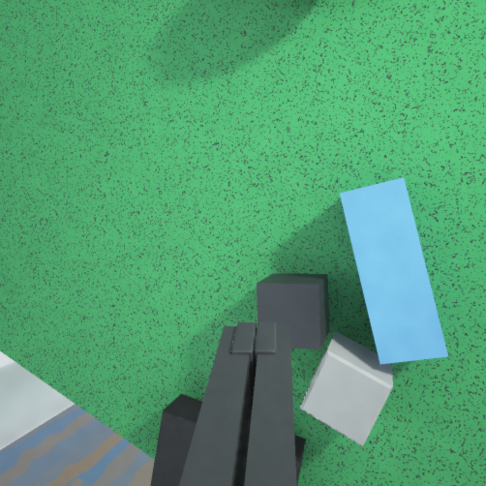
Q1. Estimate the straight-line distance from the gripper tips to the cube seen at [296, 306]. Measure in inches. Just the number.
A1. 2.5

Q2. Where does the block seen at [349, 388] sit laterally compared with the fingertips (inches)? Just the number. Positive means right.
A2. +1.7

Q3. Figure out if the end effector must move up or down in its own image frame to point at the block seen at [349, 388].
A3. down

